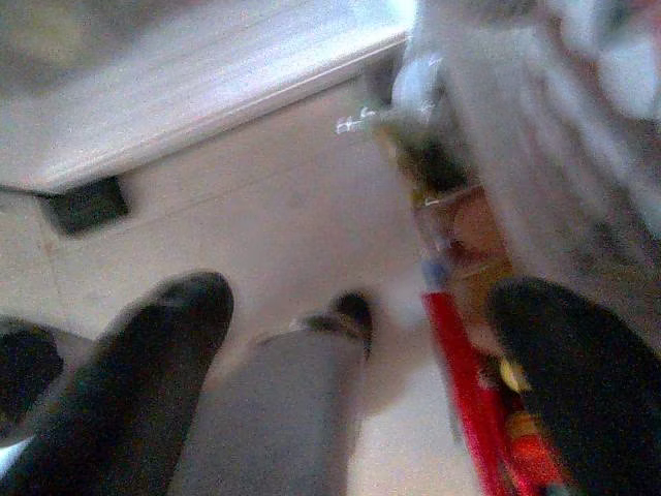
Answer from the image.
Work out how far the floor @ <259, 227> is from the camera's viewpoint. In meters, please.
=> Roughly 0.653m.
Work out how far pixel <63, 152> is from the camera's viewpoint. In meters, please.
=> Roughly 0.578m.
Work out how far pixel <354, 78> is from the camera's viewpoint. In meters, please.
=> Roughly 0.601m.
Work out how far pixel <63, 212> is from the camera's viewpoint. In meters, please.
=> Roughly 0.660m.
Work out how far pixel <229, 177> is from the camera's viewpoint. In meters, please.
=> Roughly 0.654m.
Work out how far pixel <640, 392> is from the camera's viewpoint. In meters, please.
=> Roughly 0.061m.
